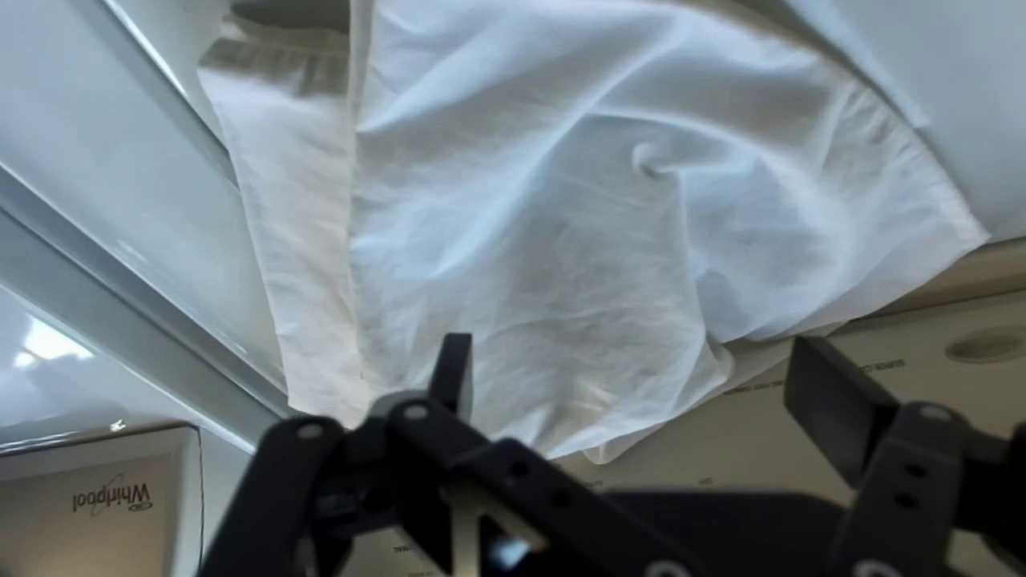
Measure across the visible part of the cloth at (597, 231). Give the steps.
Physical span ≈ 33.7 cm
Opposite edges: (250, 231), (985, 231)
Span in pixels = 985 − 250 = 735 px
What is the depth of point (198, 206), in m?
0.272
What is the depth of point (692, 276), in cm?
24.9
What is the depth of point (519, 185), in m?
0.221
